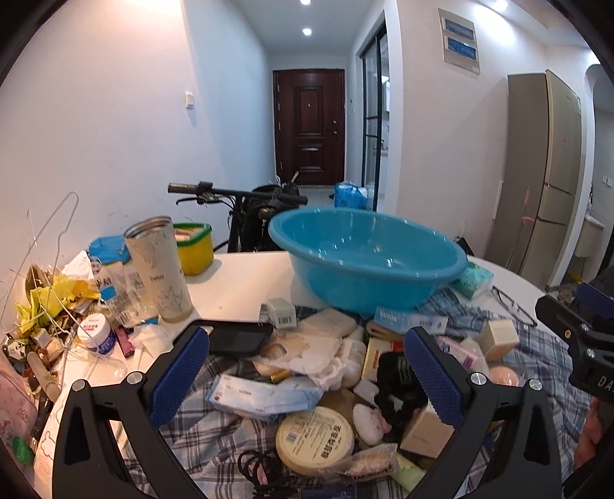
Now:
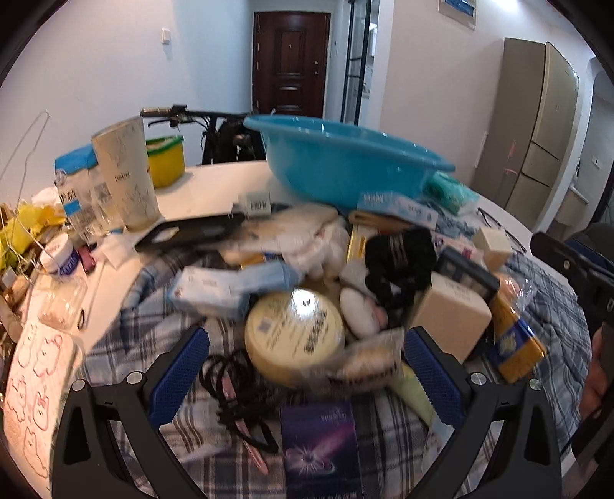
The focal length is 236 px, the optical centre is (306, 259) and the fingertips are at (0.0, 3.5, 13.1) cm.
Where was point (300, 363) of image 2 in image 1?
[318, 464]
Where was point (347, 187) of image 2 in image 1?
[365, 300]
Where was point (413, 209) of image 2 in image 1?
[424, 322]
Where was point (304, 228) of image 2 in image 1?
[325, 348]
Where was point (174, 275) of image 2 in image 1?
[212, 378]
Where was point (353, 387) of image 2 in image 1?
[357, 479]
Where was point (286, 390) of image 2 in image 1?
[307, 477]
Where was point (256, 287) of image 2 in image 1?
[285, 410]
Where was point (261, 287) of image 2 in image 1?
[289, 411]
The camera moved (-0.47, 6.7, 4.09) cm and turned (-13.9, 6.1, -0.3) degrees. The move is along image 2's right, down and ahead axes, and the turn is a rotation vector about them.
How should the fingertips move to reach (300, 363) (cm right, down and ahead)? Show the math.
Same point in image 1: (318, 464)
Lens distortion: too large to triangulate
Depth by eye ~ 13.4 cm
Right of the camera ~ -0.4 cm
Down from the camera ~ 6.3 cm
Offset = (right, down, depth) - fingertips = (-0.4, 6.3, 13.4) - (0.0, 3.5, 13.1) = (-0.4, 2.8, 0.3) cm
Would closing now pinch that exact spot? no
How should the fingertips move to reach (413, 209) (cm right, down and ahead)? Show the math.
Same point in image 1: (424, 322)
Lens distortion: too large to triangulate
Depth by eye ~ 23.5 cm
Right of the camera ~ 11.6 cm
Down from the camera ~ -5.5 cm
Offset = (right, down, depth) - fingertips = (11.6, -5.5, 23.5) - (0.0, 3.5, 13.1) = (11.6, -9.0, 10.4) cm
Would closing now pinch that exact spot? no
